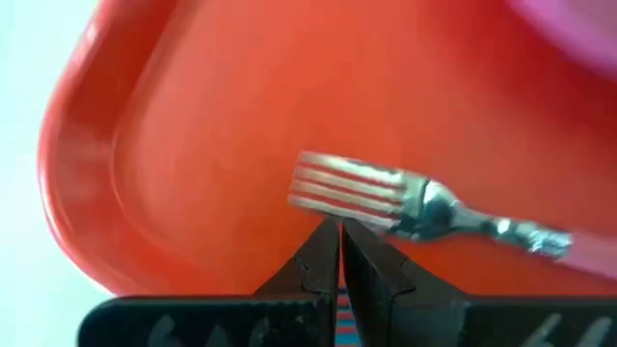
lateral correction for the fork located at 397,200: right
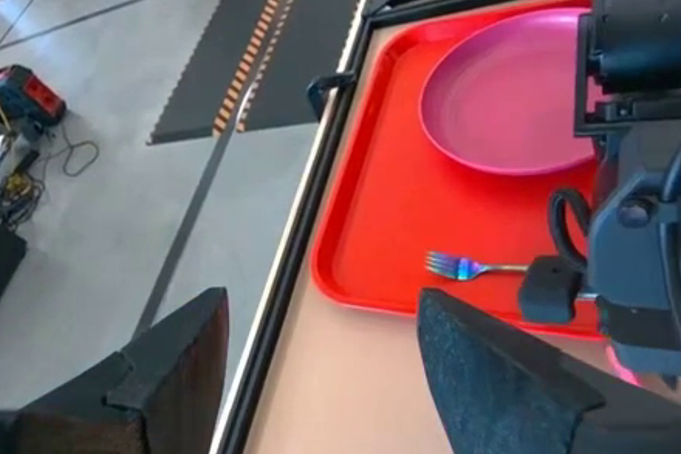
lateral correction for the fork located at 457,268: right
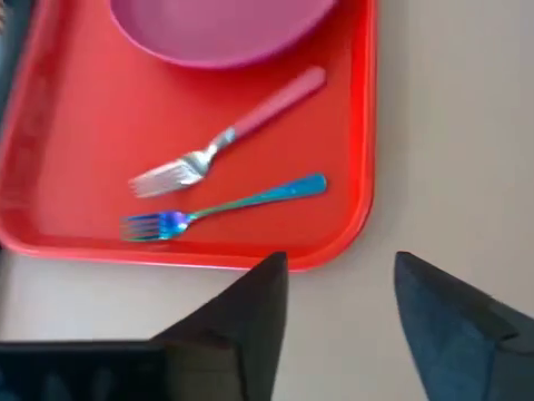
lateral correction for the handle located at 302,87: left
